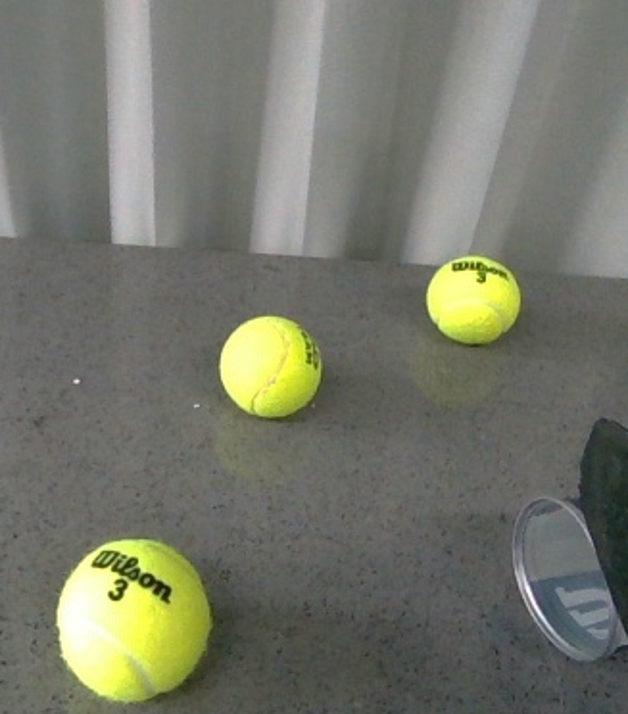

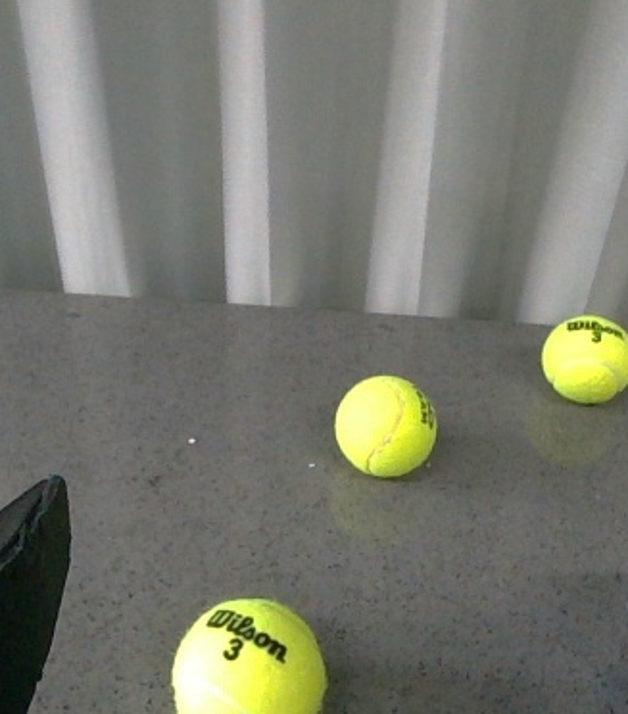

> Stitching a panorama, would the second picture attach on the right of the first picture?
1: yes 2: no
2
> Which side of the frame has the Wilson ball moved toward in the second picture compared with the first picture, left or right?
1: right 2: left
1
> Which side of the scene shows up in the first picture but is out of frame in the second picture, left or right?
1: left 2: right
2
